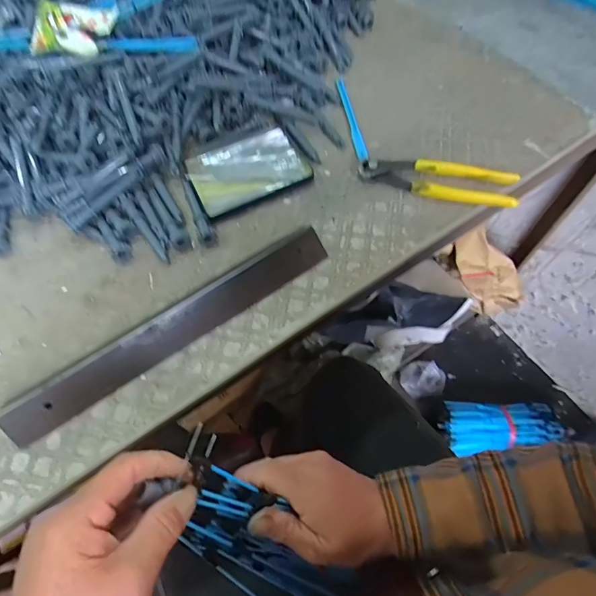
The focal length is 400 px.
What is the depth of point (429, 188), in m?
0.416
